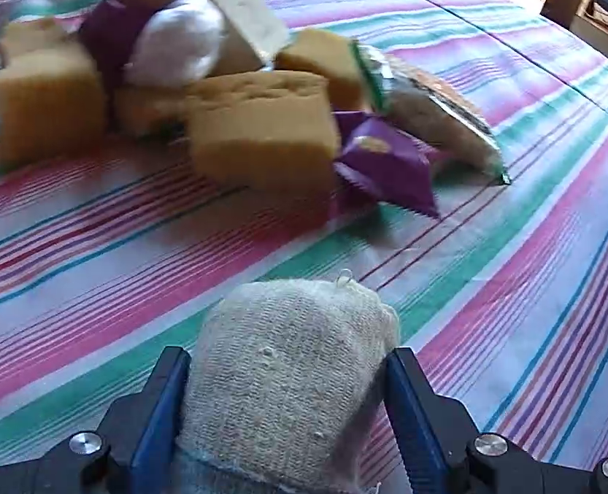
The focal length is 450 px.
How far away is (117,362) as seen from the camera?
0.465 feet

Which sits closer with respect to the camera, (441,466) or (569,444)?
(441,466)

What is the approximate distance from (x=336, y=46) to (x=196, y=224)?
153mm

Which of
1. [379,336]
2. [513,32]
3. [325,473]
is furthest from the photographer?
[513,32]

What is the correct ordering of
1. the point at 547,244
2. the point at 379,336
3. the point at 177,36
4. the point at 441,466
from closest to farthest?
the point at 441,466 → the point at 379,336 → the point at 177,36 → the point at 547,244

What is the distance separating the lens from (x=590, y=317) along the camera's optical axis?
0.621ft

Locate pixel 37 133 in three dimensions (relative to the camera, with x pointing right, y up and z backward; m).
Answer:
(-0.130, 0.055, -0.186)

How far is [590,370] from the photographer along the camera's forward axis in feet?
0.555

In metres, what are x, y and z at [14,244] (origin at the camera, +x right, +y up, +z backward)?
(-0.124, 0.001, -0.164)

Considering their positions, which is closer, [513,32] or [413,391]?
[413,391]

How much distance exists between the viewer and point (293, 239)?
194 mm

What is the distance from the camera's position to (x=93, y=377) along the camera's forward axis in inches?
5.35

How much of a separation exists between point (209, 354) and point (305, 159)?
0.332 feet

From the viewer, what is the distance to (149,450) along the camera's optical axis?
0.264 ft

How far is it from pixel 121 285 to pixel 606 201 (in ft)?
0.991

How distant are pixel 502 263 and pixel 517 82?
251mm

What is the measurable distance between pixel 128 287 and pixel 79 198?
59mm

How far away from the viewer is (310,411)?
101 millimetres

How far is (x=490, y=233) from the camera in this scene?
0.218 m

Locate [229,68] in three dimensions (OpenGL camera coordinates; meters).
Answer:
(-0.040, 0.097, -0.229)

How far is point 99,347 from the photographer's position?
14.4cm

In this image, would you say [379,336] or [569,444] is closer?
[379,336]

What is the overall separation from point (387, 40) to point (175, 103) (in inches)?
9.24
